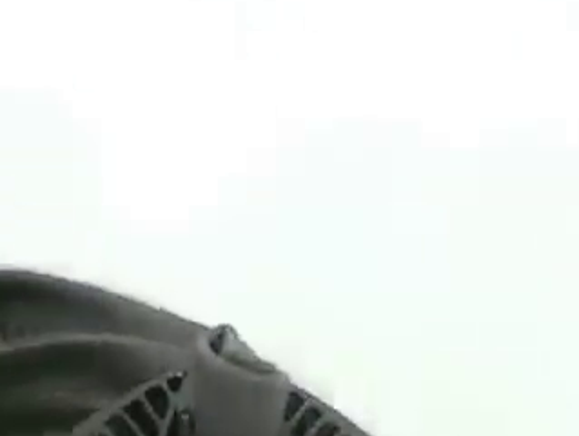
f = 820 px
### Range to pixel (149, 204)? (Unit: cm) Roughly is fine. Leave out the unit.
60

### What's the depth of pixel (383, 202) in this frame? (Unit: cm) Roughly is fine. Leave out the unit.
60

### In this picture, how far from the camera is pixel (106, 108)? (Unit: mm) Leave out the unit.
574

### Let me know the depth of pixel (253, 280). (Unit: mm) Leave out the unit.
629

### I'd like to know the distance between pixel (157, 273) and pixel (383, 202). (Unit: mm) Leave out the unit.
181

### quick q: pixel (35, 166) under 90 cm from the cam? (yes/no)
Yes

